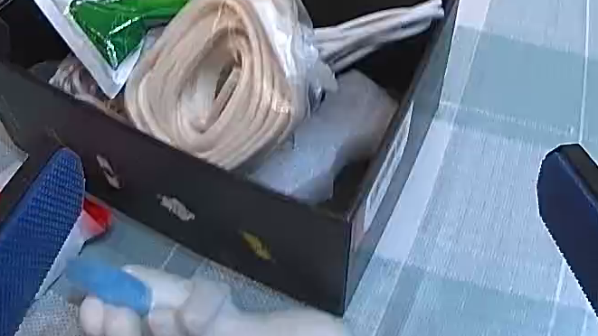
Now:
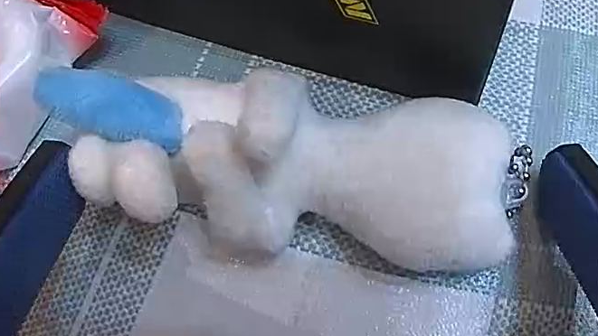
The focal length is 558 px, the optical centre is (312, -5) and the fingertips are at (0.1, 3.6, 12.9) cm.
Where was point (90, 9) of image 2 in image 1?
[101, 210]
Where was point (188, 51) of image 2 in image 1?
[163, 248]
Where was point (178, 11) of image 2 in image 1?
[159, 222]
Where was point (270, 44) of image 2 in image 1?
[215, 254]
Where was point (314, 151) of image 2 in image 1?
[226, 331]
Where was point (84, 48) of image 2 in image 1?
[94, 234]
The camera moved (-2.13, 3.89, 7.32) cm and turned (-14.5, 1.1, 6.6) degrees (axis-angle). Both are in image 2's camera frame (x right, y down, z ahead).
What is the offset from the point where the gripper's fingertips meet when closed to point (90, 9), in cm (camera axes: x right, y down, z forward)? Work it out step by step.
Match in image 1: (101, 210)
Lens distortion: too large to triangulate
Estimated depth ≈ 13.8 cm
Right of the camera ≈ -5.8 cm
Down from the camera ≈ 0.4 cm
Offset = (right, down, depth) − fingertips = (-5.8, 0.4, 13.8) − (0.1, 3.6, 12.9) = (-5.9, -3.2, 0.9) cm
Between the fingers? no
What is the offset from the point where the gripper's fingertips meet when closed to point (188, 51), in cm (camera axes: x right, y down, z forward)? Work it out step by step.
Match in image 1: (163, 248)
Lens distortion: too large to triangulate
Estimated depth ≈ 14.8 cm
Right of the camera = (x − centre x) × depth ÷ focal length = (188 − 312) × 14.8 ÷ 558 = -3.3 cm
Down from the camera = (y − centre y) × depth ÷ focal length = (51 − (-5)) × 14.8 ÷ 558 = 1.5 cm
Offset = (right, down, depth) − fingertips = (-3.3, 1.5, 14.8) − (0.1, 3.6, 12.9) = (-3.4, -2.1, 1.9) cm
Between the fingers? no
